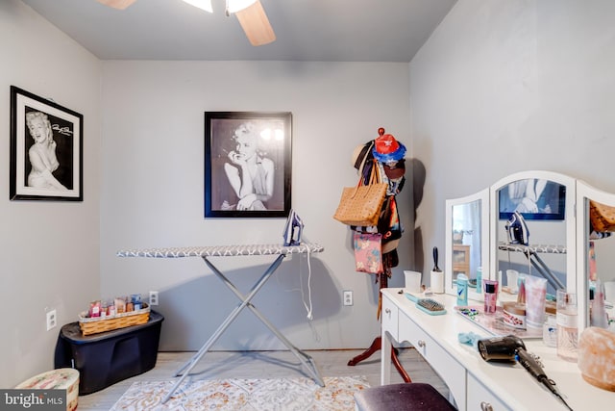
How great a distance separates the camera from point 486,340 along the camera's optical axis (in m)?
0.74

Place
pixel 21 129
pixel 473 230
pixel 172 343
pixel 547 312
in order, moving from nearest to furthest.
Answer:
pixel 547 312 < pixel 473 230 < pixel 21 129 < pixel 172 343

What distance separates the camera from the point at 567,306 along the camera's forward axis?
2.51 ft

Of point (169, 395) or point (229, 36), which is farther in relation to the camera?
point (229, 36)

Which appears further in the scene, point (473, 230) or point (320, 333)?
point (320, 333)

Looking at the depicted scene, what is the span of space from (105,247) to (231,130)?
1421 mm

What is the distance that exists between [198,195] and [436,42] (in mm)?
2115

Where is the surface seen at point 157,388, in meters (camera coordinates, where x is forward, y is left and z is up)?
(1.66, 0.97, -1.18)

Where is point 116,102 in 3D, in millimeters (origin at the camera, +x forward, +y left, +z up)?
(2123, 1584, 854)

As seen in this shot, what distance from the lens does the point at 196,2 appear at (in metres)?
1.15

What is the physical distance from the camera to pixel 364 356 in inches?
74.9

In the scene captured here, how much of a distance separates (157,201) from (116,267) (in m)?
0.64

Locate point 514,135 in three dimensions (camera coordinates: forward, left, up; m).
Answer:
(1.16, -0.94, 0.32)

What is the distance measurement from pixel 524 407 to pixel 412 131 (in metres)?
1.97

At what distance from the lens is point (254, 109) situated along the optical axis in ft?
7.02

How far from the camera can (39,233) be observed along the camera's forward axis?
5.40 ft

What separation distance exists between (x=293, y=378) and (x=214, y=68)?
2.45 m

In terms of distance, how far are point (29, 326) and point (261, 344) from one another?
4.88 feet

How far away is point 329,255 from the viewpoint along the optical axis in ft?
7.03

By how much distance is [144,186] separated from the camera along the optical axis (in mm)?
2115

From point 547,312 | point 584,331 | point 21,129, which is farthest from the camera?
point 21,129

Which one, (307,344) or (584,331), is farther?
(307,344)

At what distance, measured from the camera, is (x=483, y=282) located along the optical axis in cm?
104
